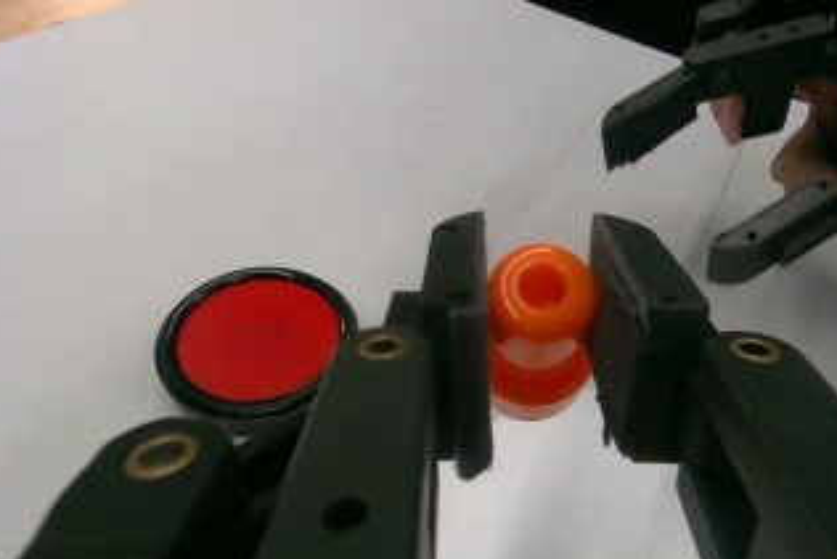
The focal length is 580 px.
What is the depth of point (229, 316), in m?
0.209
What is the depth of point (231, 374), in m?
0.195
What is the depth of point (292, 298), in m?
0.220
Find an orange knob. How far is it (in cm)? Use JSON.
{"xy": [541, 284], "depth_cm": 10.7}
